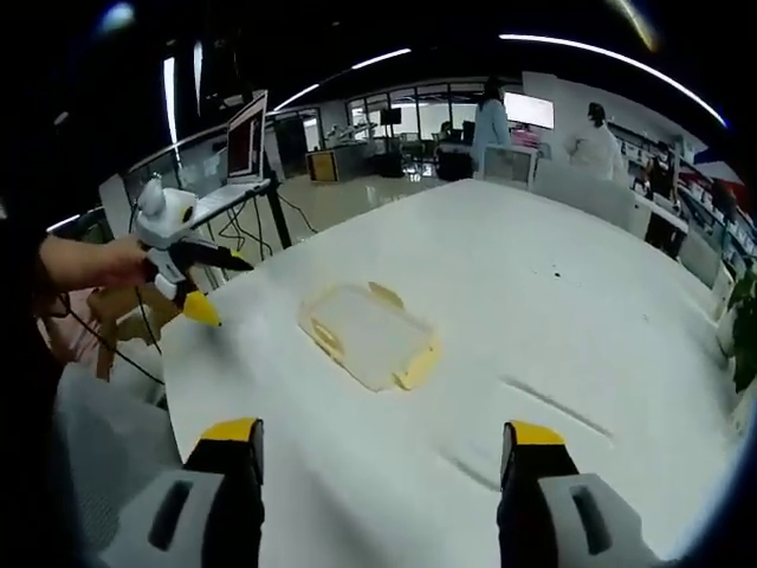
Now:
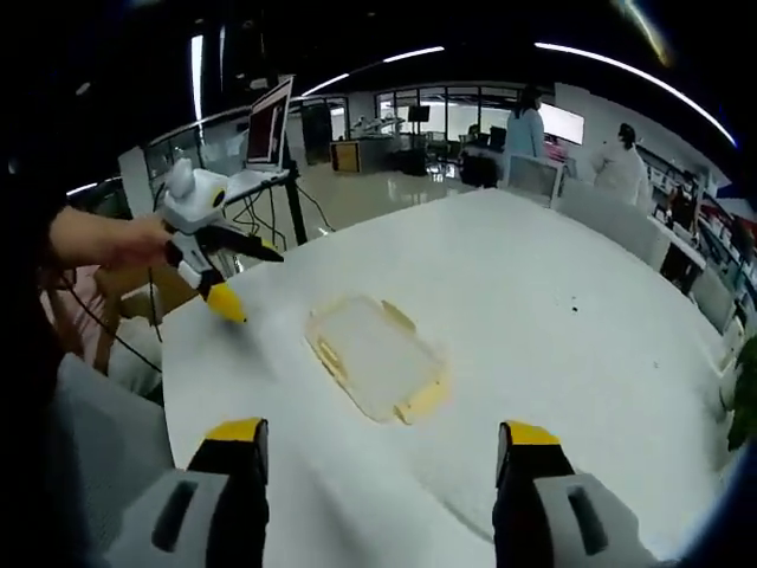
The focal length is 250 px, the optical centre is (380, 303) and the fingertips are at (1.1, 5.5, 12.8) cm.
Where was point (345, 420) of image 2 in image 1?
[345, 393]
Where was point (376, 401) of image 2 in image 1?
[373, 373]
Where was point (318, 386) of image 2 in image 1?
[315, 366]
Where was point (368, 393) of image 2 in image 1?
[364, 366]
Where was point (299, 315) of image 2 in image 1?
[291, 307]
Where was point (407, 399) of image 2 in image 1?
[404, 367]
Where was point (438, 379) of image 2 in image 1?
[431, 346]
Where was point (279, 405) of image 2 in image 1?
[279, 388]
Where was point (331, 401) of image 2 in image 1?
[329, 378]
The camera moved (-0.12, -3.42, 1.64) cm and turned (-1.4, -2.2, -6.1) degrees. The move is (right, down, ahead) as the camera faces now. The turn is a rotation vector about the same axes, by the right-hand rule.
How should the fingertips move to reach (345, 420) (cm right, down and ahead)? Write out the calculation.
Same point in image 1: (345, 393)
Lens distortion: too large to triangulate
Depth ≈ 22.8 cm
Right of the camera ≈ -3.4 cm
Down from the camera ≈ 11.7 cm
From the fingertips = (right, down, depth) − fingertips = (-3.4, 11.7, 22.8) − (1.1, 5.5, 12.8) = (-4.5, 6.2, 10.0) cm
Between the fingers? no
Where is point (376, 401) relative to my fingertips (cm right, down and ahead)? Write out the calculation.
Same point in image 1: (373, 373)
Lens distortion: too large to triangulate
Depth ≈ 24.2 cm
Right of the camera ≈ -0.4 cm
Down from the camera ≈ 10.1 cm
From the fingertips = (right, down, depth) − fingertips = (-0.4, 10.1, 24.2) − (1.1, 5.5, 12.8) = (-1.5, 4.6, 11.4) cm
Between the fingers? no
